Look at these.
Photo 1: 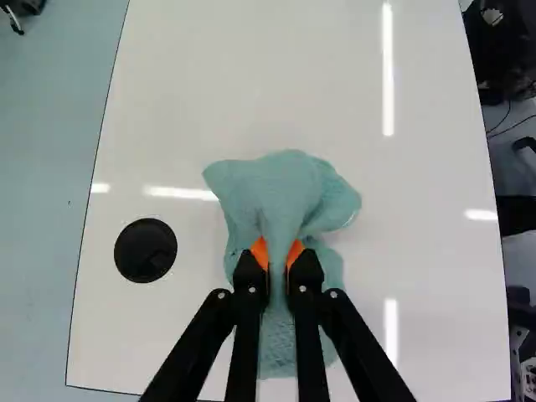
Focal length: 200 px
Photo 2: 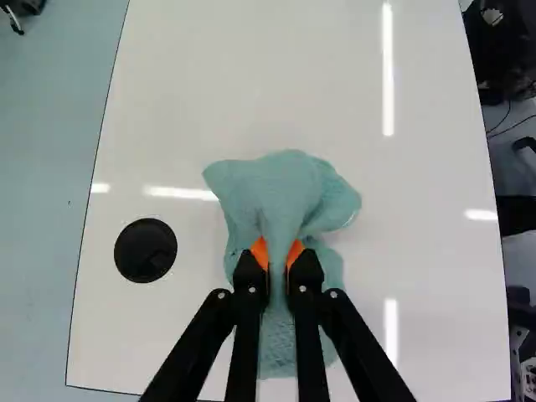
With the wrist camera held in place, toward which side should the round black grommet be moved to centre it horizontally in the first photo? right
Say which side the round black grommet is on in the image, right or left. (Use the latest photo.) left
